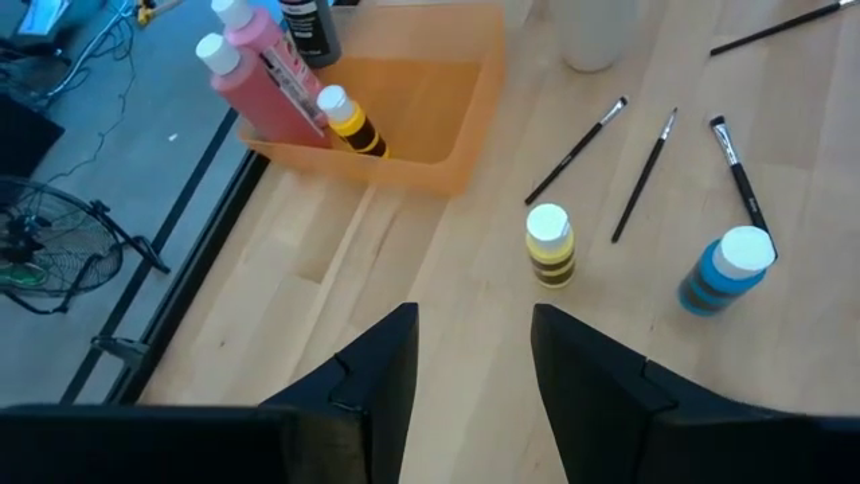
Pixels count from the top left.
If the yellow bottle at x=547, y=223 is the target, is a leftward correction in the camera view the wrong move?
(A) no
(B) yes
(B) yes
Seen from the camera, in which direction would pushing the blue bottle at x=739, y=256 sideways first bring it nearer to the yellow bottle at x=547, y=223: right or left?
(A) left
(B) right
(A) left
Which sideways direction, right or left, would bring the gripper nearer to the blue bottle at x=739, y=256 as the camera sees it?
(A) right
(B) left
(A) right
